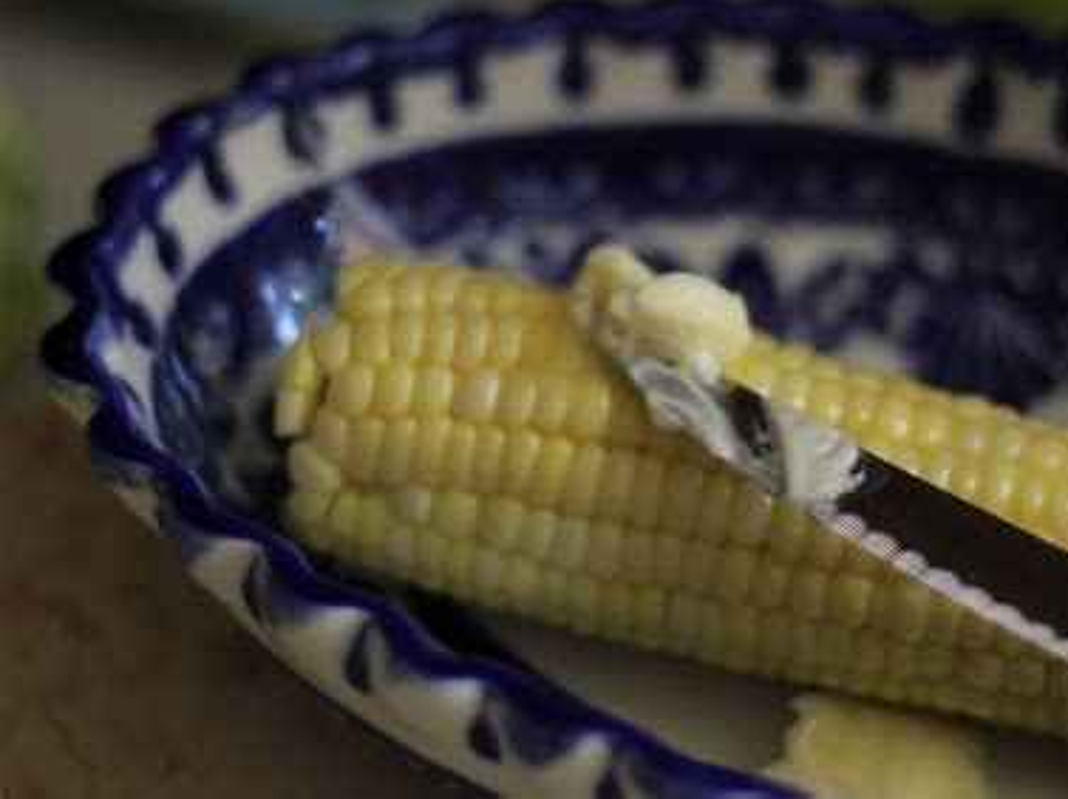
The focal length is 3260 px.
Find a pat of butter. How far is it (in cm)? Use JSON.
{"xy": [658, 313], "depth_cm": 48.1}
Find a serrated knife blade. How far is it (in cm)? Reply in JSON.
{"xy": [995, 565], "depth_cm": 46.3}
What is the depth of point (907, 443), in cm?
48.9
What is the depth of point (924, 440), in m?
0.490
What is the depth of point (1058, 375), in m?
0.555
